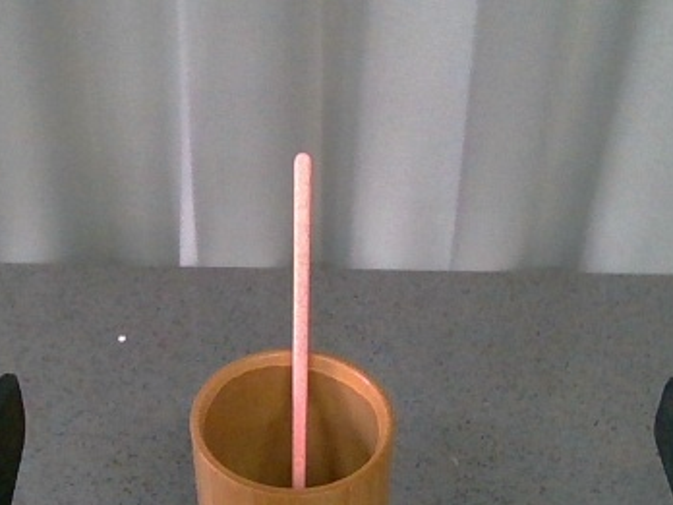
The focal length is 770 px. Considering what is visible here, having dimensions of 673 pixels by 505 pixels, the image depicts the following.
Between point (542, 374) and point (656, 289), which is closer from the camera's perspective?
point (542, 374)

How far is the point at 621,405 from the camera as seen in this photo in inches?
20.83

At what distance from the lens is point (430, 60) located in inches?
21.75

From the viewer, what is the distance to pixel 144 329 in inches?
22.48

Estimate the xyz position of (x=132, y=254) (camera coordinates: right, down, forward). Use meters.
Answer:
(-0.184, 0.002, 0.678)

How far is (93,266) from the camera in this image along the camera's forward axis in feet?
2.090

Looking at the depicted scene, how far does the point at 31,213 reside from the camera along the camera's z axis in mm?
618

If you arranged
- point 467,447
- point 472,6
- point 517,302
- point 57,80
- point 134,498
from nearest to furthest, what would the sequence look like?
point 134,498 < point 467,447 < point 472,6 < point 57,80 < point 517,302

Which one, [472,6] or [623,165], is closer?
[472,6]

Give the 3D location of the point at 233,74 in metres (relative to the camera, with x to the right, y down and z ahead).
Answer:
(-0.076, -0.130, 0.552)

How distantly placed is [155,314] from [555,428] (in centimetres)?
29.7

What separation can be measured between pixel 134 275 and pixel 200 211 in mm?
78

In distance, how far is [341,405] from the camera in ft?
1.137

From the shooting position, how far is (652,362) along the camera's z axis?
568 mm

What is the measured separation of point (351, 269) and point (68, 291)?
232 mm

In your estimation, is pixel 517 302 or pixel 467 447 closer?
pixel 467 447

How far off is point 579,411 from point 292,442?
253mm

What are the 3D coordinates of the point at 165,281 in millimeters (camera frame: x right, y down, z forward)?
(-141, 24, 623)

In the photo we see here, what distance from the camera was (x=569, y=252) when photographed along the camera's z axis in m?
0.683

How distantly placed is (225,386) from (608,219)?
1.410 ft

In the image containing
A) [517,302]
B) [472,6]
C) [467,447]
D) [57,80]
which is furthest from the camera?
[517,302]

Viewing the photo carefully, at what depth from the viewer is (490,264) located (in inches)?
26.07

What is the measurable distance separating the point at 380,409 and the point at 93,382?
10.62 inches
